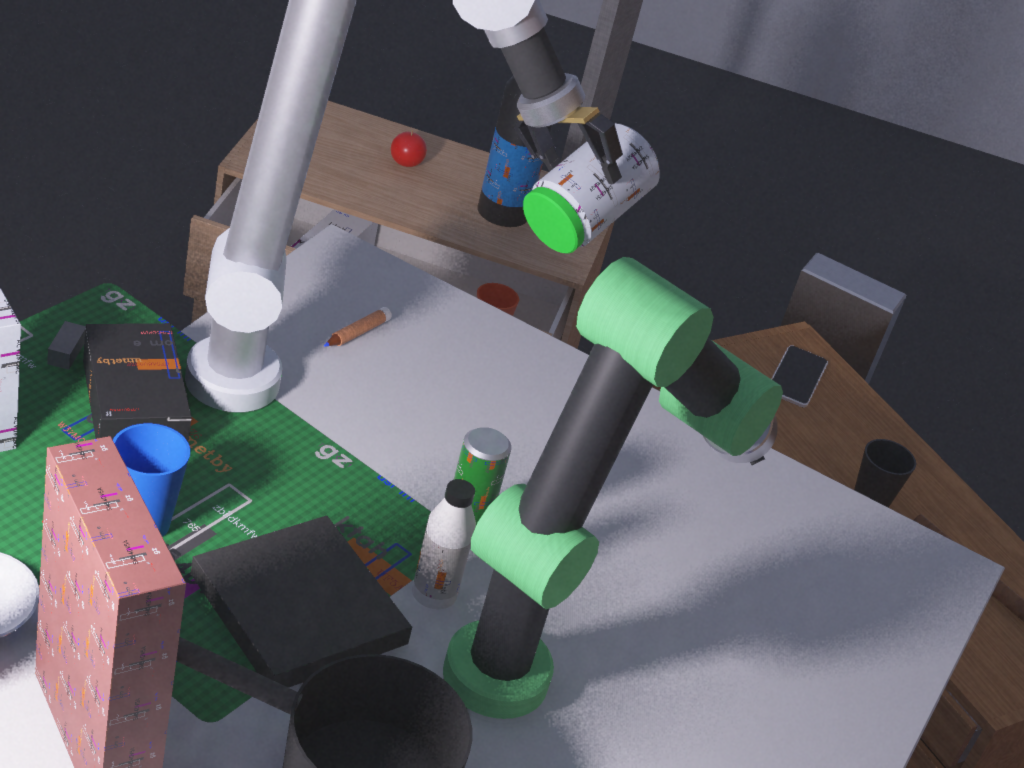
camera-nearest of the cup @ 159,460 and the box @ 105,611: The box.
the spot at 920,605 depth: 2.04 m.
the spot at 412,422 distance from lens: 2.10 m.
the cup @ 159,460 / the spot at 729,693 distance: 0.66 m.
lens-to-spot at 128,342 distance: 2.02 m.
